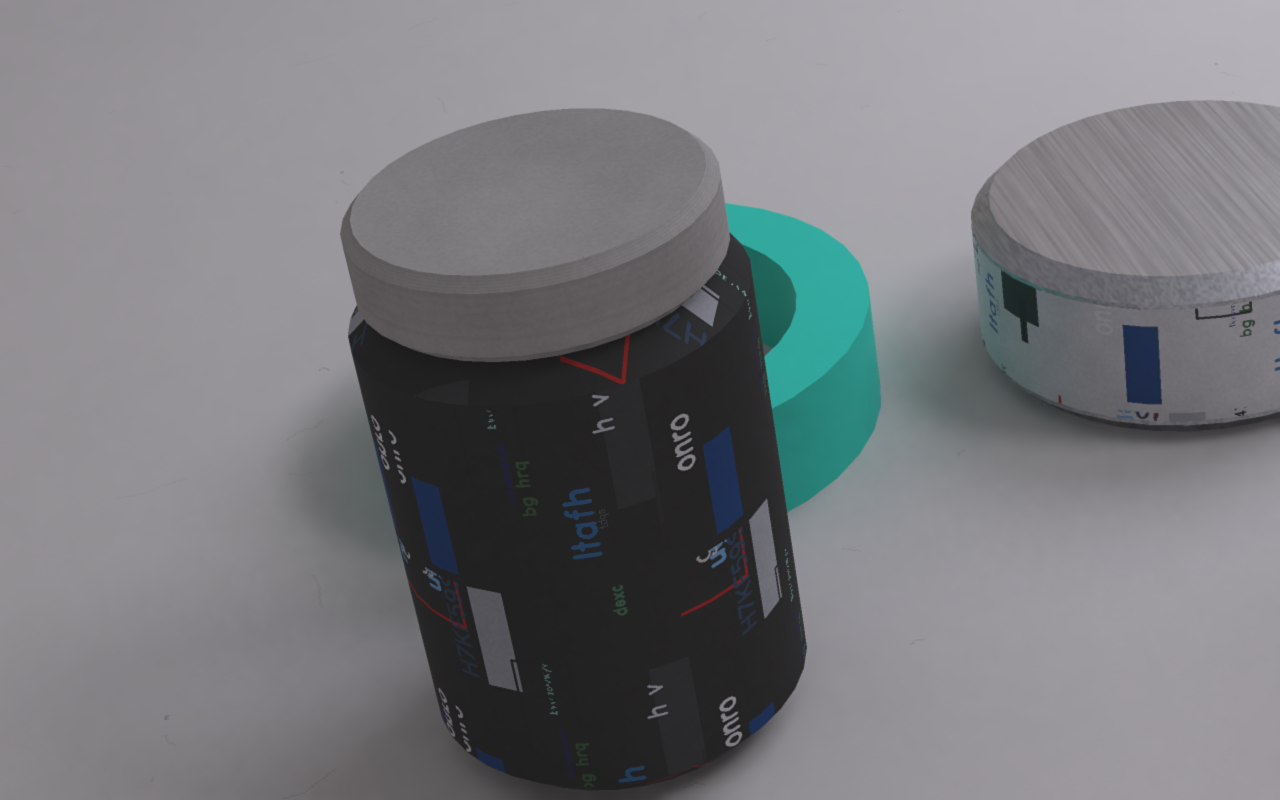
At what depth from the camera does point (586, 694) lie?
1.297ft

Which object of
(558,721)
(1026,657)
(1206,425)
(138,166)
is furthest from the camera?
(138,166)

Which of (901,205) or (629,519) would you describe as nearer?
(629,519)

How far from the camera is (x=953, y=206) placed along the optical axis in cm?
57.5

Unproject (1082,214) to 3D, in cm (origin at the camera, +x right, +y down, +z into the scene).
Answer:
(8.9, -3.7, 48.8)

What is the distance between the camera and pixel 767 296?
524 millimetres

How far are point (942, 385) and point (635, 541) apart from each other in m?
0.144

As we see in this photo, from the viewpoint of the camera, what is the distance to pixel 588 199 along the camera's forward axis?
37.8 centimetres

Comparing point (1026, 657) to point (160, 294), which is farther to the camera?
point (160, 294)

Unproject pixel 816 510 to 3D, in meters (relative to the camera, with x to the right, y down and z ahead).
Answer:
(0.034, 0.022, 0.476)

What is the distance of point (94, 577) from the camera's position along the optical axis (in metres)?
0.495

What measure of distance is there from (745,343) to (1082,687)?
3.50 inches

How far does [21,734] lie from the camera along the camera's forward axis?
45.3 centimetres

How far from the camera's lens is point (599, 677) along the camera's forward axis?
39.3 centimetres

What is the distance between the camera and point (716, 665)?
39.9cm

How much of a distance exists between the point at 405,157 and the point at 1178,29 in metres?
0.305

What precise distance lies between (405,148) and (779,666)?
0.278 meters

